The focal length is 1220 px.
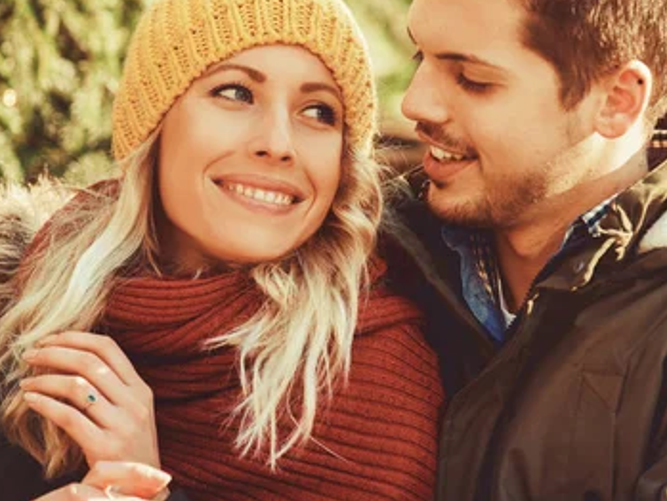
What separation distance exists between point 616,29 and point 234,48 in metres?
0.85

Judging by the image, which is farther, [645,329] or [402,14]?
[402,14]

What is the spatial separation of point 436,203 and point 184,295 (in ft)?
2.03

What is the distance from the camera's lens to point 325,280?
2680 millimetres

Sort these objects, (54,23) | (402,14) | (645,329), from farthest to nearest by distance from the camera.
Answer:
(402,14)
(54,23)
(645,329)

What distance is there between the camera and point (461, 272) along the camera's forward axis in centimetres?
282

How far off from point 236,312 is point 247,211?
0.22 meters

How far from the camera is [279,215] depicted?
2.64 m

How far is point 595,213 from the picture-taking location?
8.66 feet

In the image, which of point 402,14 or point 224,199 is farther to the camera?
point 402,14

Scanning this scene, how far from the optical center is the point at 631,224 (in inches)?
96.3

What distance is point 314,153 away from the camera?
2.65 metres

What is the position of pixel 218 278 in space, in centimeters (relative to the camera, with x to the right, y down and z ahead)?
(-25, 6, 265)

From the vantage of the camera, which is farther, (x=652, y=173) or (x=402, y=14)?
(x=402, y=14)

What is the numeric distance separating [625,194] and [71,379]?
1.16 meters

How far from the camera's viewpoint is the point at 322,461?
251 cm

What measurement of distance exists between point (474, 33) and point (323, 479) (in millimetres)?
1011

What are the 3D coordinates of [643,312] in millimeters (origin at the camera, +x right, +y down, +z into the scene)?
(602, 120, 2384)

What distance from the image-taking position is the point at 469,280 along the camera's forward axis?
2820mm

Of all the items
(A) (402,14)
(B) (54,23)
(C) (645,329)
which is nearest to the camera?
(C) (645,329)

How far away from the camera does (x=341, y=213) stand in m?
2.76

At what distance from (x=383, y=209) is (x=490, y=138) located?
0.35 meters

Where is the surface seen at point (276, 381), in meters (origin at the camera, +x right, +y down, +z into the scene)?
(-0.12, 0.27, 2.53)
